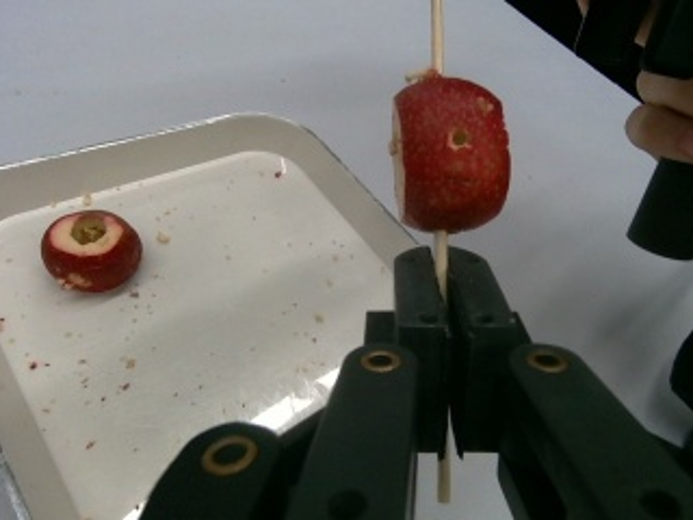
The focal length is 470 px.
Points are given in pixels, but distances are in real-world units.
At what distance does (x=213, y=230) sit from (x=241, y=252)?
0.051ft

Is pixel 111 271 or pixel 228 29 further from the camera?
pixel 228 29

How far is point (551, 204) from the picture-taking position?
271 millimetres

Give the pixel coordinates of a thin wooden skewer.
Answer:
(434, 33)

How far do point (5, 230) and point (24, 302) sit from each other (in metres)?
0.033

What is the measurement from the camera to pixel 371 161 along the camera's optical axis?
10.13 inches

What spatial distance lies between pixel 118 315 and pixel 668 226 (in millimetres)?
189

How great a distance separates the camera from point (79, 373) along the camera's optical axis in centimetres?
15.5

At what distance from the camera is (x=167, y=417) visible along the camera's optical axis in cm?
15.3

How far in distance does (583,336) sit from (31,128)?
0.875 feet

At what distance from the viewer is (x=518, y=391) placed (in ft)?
0.210

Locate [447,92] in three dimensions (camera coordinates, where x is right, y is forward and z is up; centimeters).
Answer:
(1.8, 8.5, 3.1)

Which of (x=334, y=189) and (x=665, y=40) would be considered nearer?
(x=665, y=40)

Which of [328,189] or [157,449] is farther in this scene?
[328,189]

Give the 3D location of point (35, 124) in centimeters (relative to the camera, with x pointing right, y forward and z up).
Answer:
(-13.6, 21.9, 6.0)

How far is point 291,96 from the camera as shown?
276 mm

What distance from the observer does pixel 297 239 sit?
0.208 metres

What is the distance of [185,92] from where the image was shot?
0.840ft
